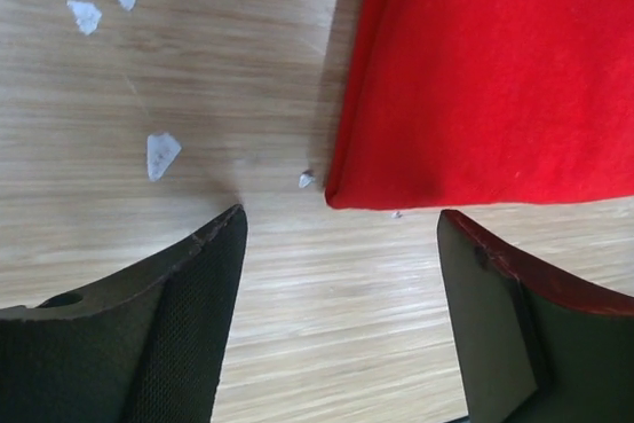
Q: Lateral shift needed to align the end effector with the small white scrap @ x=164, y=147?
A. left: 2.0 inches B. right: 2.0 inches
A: A.
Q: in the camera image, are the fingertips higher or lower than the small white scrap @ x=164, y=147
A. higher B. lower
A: B.
